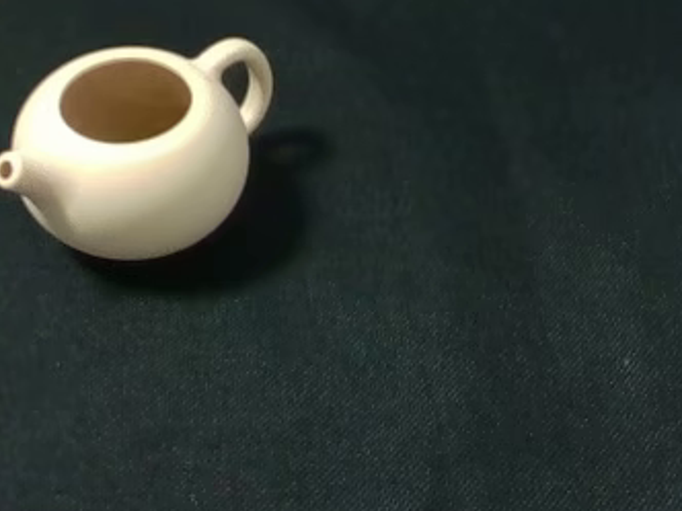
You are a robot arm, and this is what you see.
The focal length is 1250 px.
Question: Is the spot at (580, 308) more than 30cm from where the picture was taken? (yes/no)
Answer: Yes.

